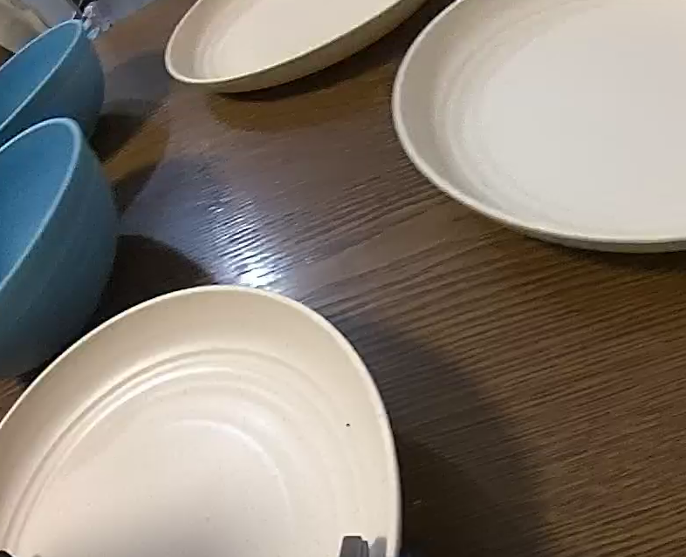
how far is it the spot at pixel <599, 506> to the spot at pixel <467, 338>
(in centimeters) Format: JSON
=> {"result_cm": 7.3}
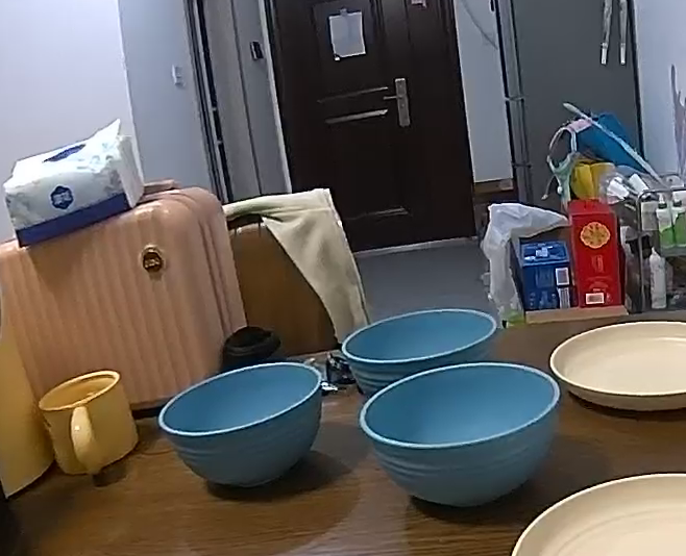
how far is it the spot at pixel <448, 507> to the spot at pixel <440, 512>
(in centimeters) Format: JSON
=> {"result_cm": 0.8}
